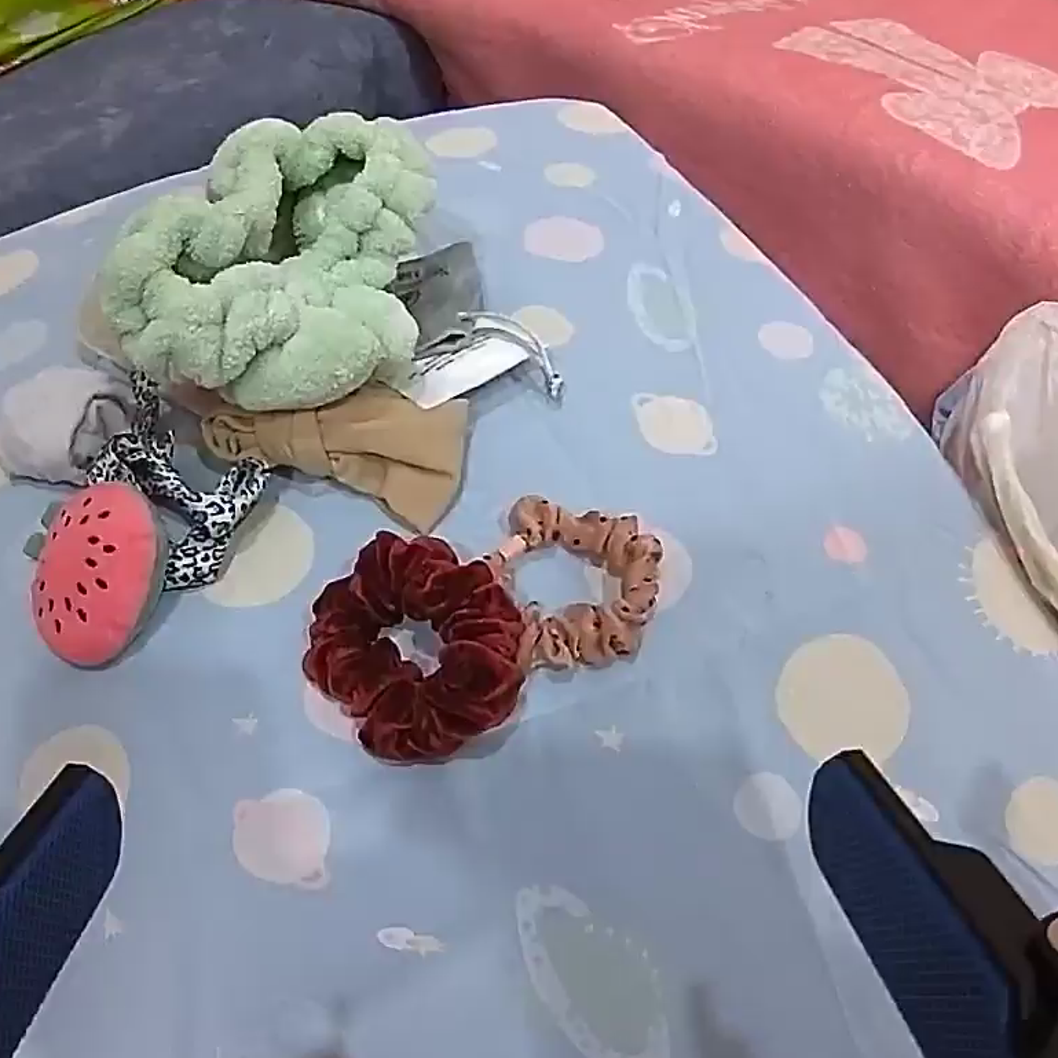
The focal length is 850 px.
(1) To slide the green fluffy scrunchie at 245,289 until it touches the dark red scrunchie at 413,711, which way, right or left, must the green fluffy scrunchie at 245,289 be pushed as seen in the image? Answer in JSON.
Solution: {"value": "right"}
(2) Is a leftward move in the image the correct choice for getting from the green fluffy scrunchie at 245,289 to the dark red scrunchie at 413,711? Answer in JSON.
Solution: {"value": "no"}
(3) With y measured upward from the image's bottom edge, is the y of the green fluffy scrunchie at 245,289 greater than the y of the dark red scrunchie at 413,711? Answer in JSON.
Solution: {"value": "yes"}
